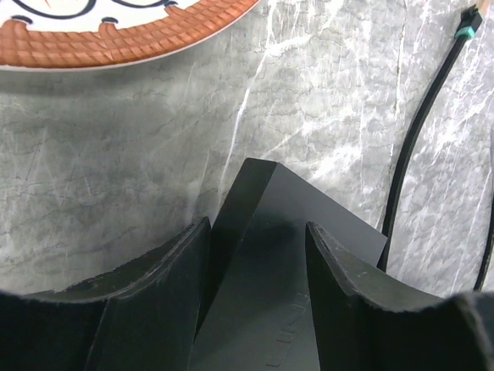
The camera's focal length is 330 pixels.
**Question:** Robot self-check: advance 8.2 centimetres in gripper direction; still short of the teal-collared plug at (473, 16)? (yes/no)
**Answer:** Yes.

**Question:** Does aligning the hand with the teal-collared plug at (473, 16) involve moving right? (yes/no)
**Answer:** Yes.

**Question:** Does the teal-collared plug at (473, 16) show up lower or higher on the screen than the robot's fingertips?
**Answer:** Higher.

